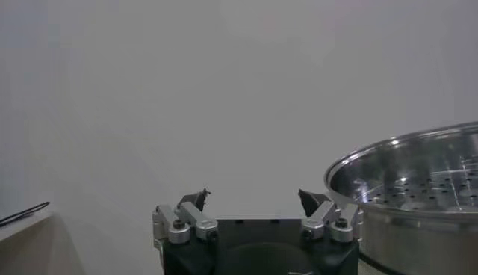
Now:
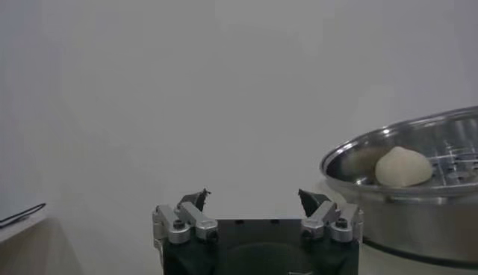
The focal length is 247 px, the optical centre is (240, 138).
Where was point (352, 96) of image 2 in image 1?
[361, 103]
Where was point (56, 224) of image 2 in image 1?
[59, 222]
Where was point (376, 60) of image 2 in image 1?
[387, 67]
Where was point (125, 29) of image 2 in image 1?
[132, 30]
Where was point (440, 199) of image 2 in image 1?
[450, 226]
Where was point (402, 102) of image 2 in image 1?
[414, 111]
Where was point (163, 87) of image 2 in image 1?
[167, 89]
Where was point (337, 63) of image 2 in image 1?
[346, 69]
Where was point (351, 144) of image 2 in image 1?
[357, 155]
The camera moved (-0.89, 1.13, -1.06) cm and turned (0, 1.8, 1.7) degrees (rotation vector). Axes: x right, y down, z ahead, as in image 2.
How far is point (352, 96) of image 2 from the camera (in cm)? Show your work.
Match in image 1: (361, 103)
Lens distortion: small
With the camera's turn undone = (361, 103) rotated by (0, -1.8, -1.7) degrees = (350, 100)
Parallax in y = 100 - 96 = 4 px, too small to triangulate
Depth by eye ≈ 56.9 cm
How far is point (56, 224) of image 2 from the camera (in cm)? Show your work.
Match in image 1: (59, 222)
Lens distortion: small
With the camera's turn undone = (59, 222) rotated by (0, -1.8, -1.7) degrees = (49, 230)
Parallax in x = 49 - 56 = -7 px, too small to triangulate
Depth by eye ≈ 61.7 cm
